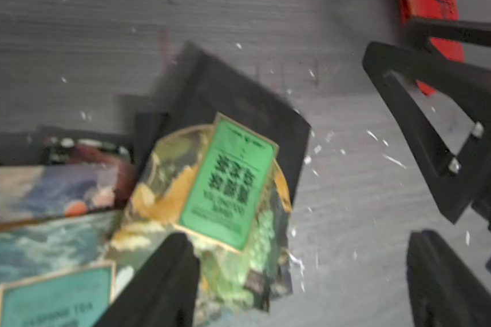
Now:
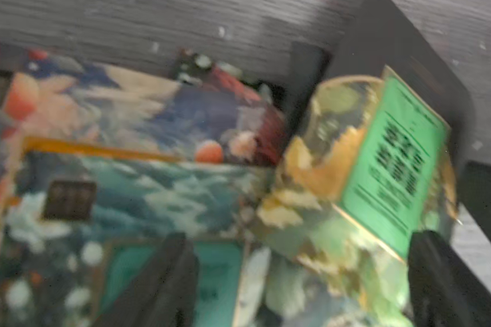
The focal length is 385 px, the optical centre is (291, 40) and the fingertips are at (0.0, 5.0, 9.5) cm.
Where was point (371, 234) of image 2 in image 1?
[210, 238]
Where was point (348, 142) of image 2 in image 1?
[184, 178]
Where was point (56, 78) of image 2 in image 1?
out of view
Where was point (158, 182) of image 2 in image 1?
[34, 239]
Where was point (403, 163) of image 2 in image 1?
[235, 182]
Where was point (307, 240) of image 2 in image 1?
[154, 254]
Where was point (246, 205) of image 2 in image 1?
[107, 240]
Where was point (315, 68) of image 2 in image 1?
[155, 129]
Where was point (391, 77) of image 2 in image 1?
[221, 121]
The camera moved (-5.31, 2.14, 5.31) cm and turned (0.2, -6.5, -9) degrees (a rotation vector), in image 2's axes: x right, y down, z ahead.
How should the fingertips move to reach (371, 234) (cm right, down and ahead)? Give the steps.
In image 1: (210, 238)
Lens distortion: small
With the camera's turn undone = (210, 238) rotated by (-0.2, 6.5, 9) degrees = (225, 224)
Parallax in x = 225 - 371 = -146 px
Pixels from centre = 225 - 291 = -66 px
Depth = (focal length * move right - pixels from centre * move ahead) / parallax = (385 * (-5.31) - (-66) * 5.31) / (-146) = (-2044.35 - (-350.46)) / (-146) = -1693.89 / (-146) = 11.6 cm
Right of the camera ~ 2.4 cm
Down from the camera ~ 5.5 cm
From the fingertips = (right, down, depth) - fingertips = (2.4, 5.5, 11.6) - (0.0, 5.0, 9.5) = (2.4, 0.5, 2.1) cm
Is that point where the fingertips would close? no
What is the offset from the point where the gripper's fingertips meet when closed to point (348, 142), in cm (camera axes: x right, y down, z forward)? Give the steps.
In image 1: (184, 178)
Lens distortion: small
With the camera's turn undone = (184, 178) rotated by (-0.2, 6.5, 9) degrees = (210, 161)
Parallax in x = 210 - 348 = -138 px
Pixels from centre = 210 - 291 = -81 px
Depth = (focal length * move right - pixels from centre * move ahead) / parallax = (385 * (-5.31) - (-81) * 5.31) / (-138) = (-2044.35 - (-430.11)) / (-138) = -1614.24 / (-138) = 11.7 cm
Right of the camera ~ 1.7 cm
Down from the camera ~ 2.9 cm
From the fingertips = (right, down, depth) - fingertips = (1.7, 2.9, 11.7) - (0.0, 5.0, 9.5) = (1.7, -2.1, 2.2) cm
Is that point where the fingertips would close? no
